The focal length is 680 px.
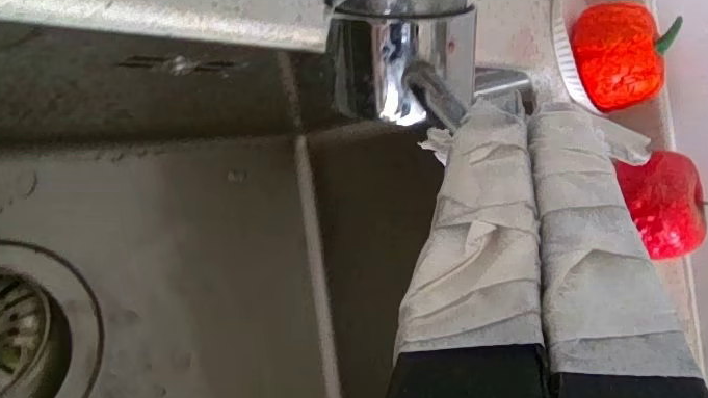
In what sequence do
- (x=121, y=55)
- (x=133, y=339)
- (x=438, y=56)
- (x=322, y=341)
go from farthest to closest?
(x=322, y=341), (x=133, y=339), (x=121, y=55), (x=438, y=56)

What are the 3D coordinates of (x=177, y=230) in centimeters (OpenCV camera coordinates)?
(-11.2, 1.9, 46.6)

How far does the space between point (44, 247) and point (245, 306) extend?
0.147 metres

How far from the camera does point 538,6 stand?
441 millimetres

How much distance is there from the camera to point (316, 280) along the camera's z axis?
0.557m

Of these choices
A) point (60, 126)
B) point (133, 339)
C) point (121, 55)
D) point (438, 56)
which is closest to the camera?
point (438, 56)

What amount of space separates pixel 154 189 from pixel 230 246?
71 mm

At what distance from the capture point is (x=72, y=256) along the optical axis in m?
0.412

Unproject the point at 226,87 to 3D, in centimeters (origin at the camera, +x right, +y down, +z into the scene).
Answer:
(-5.7, -5.2, 32.1)

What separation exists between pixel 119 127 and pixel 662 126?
38.8cm

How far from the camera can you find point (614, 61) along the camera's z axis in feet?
1.469

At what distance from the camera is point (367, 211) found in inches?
21.19

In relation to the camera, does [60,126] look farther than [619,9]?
No

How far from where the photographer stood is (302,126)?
1.696 feet

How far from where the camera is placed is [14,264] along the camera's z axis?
389 mm

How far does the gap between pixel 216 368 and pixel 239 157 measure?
14.7 cm

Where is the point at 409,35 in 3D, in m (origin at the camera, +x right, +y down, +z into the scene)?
(0.016, -0.046, 0.190)

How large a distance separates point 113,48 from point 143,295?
0.251 m

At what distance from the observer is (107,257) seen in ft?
1.411

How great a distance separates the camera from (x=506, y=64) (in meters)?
0.407

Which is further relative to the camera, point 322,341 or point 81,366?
point 322,341

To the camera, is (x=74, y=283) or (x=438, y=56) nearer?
(x=438, y=56)

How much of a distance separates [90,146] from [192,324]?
0.133m
